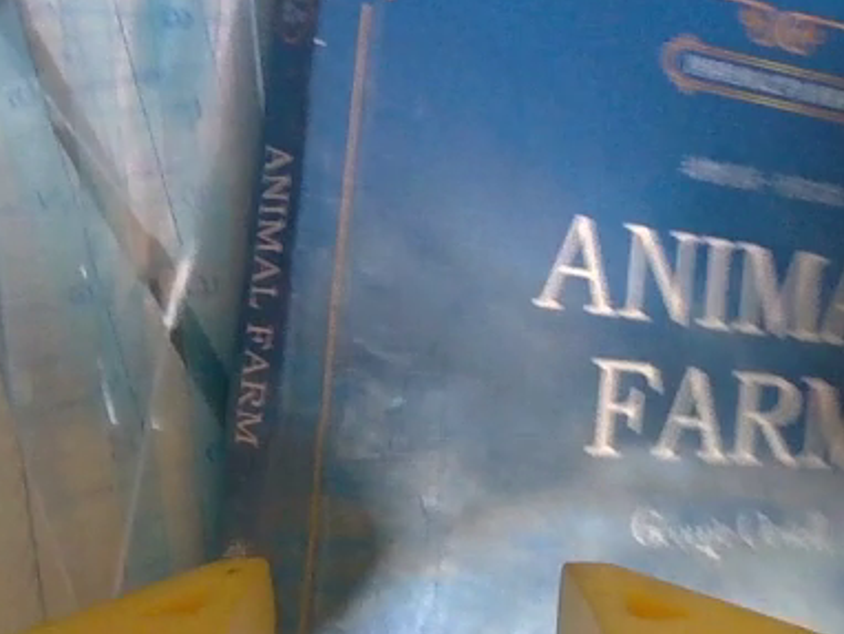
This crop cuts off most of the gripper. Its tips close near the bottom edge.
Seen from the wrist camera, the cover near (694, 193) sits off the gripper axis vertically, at 29 mm up.
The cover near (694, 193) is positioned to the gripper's right.
